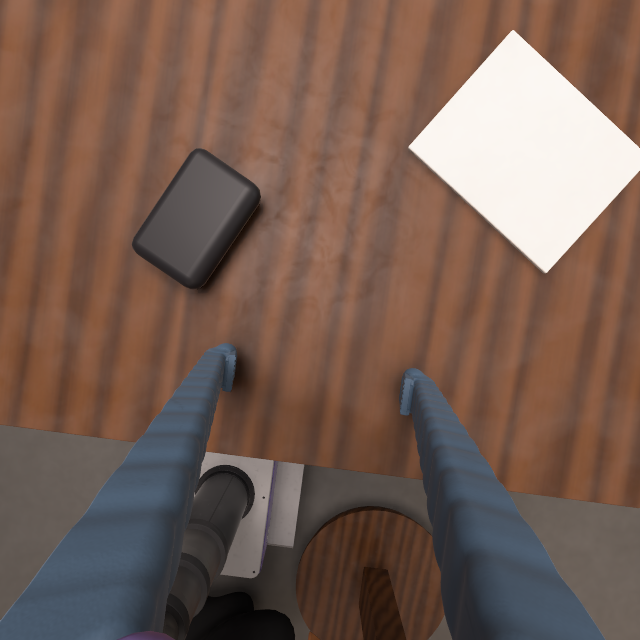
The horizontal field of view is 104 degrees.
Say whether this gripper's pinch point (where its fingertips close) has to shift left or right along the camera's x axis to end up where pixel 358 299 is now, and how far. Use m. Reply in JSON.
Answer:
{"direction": "right", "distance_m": 0.048}

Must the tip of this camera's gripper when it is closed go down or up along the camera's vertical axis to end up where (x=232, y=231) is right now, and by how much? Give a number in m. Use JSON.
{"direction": "up", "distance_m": 0.162}

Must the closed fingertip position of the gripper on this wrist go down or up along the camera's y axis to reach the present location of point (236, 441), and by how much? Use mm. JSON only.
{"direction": "down", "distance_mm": 81}

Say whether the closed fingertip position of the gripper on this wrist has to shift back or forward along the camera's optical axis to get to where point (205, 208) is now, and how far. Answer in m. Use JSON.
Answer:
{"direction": "back", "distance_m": 0.030}

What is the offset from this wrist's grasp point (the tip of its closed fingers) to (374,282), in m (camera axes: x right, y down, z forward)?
(0.067, -0.110, 0.002)

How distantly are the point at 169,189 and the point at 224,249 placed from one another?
82 millimetres

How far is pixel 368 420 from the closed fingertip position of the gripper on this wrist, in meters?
0.08

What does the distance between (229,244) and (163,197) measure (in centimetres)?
8.1

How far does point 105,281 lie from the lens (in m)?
0.30

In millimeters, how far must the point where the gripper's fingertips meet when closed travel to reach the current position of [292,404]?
48

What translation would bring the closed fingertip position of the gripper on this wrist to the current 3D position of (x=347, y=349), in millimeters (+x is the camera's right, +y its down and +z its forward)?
(35, -30, 4)

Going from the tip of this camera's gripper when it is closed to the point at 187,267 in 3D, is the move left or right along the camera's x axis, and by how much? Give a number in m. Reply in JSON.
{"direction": "left", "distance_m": 0.140}

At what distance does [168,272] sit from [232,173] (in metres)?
0.13

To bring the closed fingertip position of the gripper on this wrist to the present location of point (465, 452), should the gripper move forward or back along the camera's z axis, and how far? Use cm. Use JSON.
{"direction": "back", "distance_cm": 18.0}

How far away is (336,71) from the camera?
0.29 meters

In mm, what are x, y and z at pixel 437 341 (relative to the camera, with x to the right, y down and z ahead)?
(141, 26, 300)

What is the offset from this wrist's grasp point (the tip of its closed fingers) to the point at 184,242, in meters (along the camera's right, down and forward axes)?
(-0.142, -0.148, -0.029)

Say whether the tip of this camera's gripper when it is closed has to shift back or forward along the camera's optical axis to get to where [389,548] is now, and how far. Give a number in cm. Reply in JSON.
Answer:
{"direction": "forward", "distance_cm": 73.4}

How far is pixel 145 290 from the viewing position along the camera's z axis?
298mm

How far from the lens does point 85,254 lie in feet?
0.97
